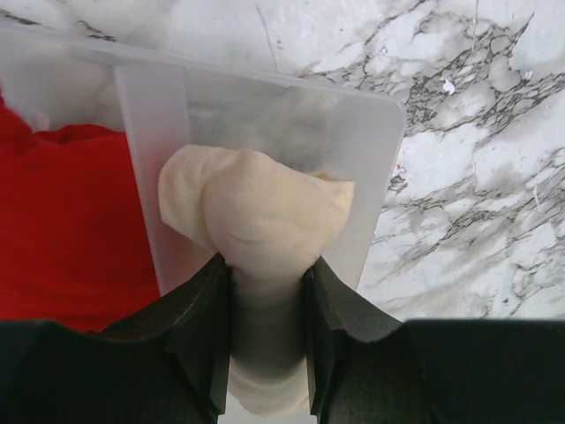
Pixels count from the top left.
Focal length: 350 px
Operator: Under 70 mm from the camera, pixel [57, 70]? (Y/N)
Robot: N
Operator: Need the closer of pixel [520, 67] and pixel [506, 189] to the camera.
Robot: pixel [520, 67]
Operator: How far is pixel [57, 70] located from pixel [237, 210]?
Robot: about 94 mm
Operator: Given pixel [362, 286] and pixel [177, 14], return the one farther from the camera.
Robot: pixel [362, 286]
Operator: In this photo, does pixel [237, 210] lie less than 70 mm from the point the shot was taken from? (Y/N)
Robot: N
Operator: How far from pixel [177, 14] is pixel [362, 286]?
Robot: about 183 mm
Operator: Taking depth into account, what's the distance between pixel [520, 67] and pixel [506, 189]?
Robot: about 78 mm
